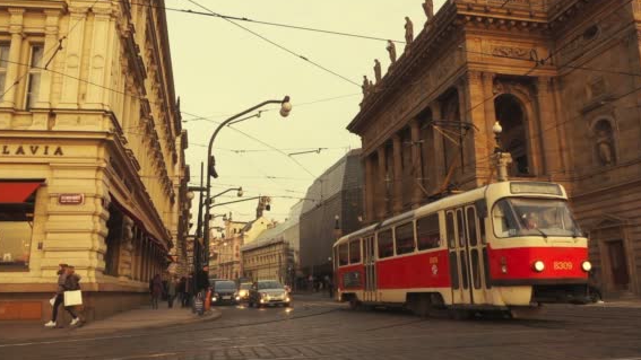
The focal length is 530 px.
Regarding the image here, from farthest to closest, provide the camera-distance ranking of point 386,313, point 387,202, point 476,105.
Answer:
point 387,202 > point 476,105 > point 386,313

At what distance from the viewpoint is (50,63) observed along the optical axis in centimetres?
1620

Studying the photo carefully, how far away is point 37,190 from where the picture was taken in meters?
15.2

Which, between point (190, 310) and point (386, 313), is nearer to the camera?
point (386, 313)

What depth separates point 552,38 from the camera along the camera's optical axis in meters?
33.7

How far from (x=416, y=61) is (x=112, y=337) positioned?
32.4m

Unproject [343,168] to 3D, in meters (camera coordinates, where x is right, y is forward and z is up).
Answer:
(3.00, 70.74, 1.50)

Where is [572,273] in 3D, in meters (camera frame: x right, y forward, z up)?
(5.41, 11.49, -2.01)

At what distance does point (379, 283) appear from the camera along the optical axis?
1811 centimetres

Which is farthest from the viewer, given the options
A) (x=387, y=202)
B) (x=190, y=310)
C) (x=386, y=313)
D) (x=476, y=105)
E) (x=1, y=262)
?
(x=387, y=202)

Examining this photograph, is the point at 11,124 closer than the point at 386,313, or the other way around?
the point at 11,124

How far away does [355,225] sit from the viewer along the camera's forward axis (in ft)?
220

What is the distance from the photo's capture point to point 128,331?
12.8 metres

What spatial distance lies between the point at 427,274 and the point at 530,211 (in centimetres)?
361

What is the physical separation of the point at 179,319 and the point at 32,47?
31.9ft

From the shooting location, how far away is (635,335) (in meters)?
8.80

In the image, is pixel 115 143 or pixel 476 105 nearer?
pixel 115 143

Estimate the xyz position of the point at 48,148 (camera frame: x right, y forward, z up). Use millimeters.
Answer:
(-7941, 15364, 923)

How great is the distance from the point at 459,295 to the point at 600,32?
2264 cm

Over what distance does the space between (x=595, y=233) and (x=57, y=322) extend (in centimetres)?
2578

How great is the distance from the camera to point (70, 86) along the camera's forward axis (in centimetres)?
1590

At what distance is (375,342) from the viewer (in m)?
8.87

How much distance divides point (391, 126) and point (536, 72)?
15.6 meters
